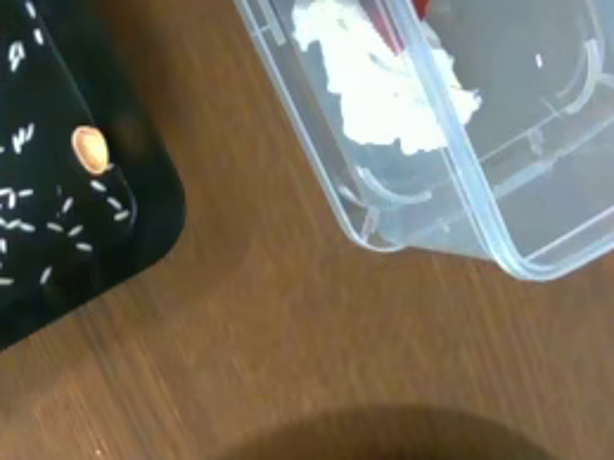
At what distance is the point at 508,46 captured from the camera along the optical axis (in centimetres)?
40.3

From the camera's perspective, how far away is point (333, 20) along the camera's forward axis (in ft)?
1.088

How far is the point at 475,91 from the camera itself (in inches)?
15.54

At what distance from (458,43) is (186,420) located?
21.9cm

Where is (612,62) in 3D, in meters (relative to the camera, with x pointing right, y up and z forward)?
(0.150, 0.083, 0.427)

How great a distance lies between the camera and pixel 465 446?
404 millimetres

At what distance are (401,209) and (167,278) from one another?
114 millimetres

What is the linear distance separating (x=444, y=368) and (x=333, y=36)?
0.171m

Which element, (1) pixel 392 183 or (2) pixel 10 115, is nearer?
(2) pixel 10 115

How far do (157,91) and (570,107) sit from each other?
21.2 cm

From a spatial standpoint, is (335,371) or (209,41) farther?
(335,371)

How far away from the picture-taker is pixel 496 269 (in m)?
0.410

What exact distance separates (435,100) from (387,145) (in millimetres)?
95

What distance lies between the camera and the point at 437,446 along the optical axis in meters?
0.396

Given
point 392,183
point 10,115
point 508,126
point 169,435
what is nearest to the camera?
point 10,115

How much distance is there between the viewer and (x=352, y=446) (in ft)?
1.228

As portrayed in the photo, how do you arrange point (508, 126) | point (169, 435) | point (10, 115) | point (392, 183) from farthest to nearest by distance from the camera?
point (508, 126), point (392, 183), point (169, 435), point (10, 115)

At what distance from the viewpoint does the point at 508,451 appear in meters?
0.416

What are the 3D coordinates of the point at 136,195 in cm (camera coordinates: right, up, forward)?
(-7.2, 1.4, 31.9)

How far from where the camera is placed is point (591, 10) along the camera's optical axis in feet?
1.387

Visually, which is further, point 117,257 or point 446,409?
point 446,409

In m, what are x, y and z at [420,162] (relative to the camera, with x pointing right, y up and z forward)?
(0.050, 0.030, 0.372)

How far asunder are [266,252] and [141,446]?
10.4 centimetres
